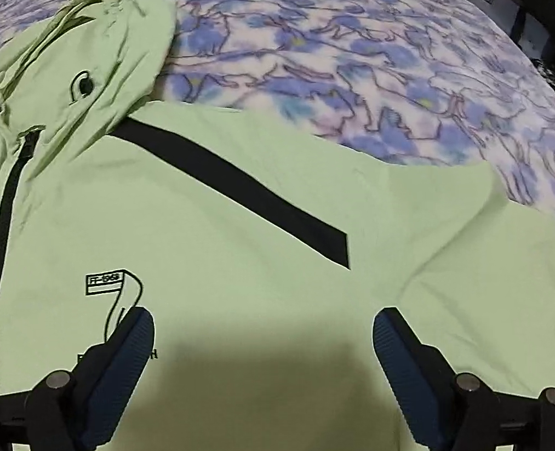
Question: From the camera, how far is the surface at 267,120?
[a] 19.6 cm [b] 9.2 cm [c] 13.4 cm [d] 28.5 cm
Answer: d

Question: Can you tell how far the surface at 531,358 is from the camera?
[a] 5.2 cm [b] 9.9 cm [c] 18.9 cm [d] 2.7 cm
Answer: c

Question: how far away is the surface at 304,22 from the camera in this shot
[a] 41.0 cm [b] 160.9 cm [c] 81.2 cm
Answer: a

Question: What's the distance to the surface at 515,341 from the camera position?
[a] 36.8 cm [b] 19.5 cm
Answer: b

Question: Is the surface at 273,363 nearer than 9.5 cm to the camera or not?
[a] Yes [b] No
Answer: b

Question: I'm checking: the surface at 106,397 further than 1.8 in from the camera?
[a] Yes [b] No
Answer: a

